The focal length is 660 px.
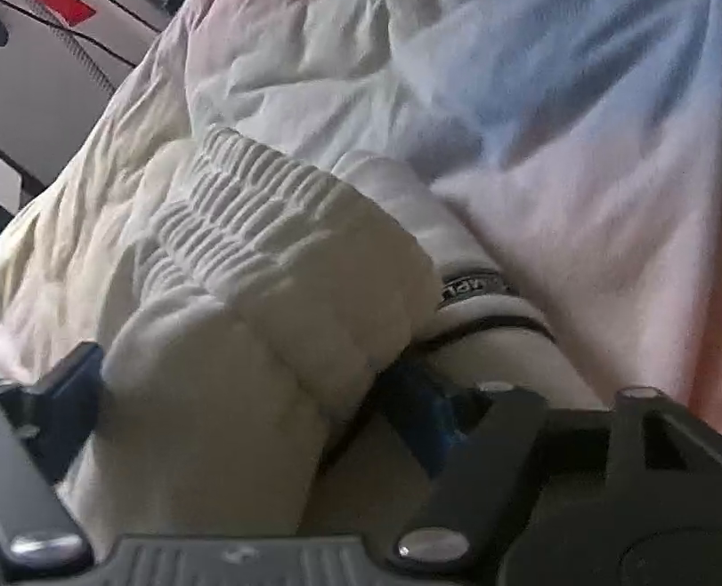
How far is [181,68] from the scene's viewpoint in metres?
0.44

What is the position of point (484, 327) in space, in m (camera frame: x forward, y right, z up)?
(0.161, 0.031, -0.009)

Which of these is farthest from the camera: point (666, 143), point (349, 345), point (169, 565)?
point (666, 143)

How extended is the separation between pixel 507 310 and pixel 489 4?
0.15 m

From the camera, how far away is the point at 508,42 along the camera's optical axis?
9.47 inches

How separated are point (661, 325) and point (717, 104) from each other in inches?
2.51

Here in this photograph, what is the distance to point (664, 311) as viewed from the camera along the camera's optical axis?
0.15 meters

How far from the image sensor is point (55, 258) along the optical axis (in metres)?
0.48

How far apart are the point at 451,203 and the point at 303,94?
128mm

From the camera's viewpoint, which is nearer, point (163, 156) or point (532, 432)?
point (532, 432)

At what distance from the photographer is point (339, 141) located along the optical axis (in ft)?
0.93

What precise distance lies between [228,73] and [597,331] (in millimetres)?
298

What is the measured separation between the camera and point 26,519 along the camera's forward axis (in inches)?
2.39

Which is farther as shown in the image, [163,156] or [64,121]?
[64,121]

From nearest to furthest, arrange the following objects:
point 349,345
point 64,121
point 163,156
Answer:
point 349,345, point 163,156, point 64,121

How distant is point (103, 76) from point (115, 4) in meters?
0.18

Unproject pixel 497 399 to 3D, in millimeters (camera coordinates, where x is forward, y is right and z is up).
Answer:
(96, 20, -16)

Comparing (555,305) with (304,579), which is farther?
(555,305)

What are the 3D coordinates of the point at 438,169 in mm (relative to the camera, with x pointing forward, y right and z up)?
(245, 30, 46)

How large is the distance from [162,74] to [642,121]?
1.234ft

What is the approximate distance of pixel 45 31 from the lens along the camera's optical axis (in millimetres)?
1442

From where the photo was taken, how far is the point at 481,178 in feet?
0.74

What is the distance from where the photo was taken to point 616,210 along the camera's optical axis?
0.18 meters
